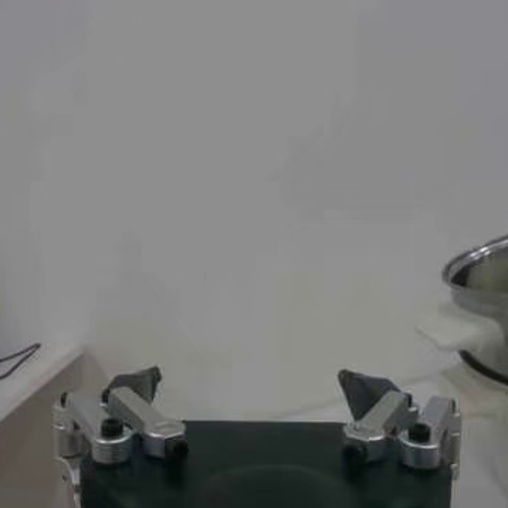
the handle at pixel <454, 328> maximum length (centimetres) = 6.7
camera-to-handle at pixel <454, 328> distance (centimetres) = 37.0
